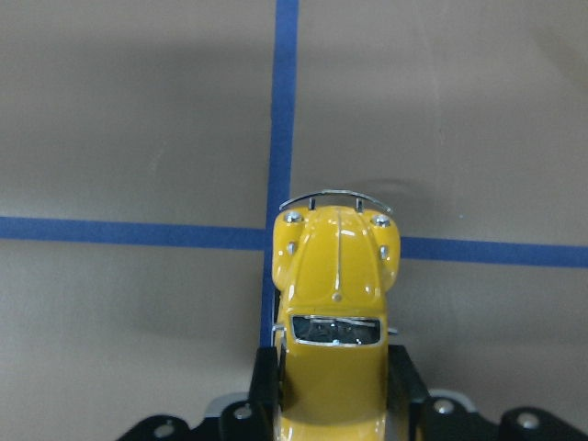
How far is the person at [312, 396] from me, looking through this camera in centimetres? not in frame
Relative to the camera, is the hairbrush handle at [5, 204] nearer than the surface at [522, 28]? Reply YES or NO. not visible
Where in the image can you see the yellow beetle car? [336, 303]
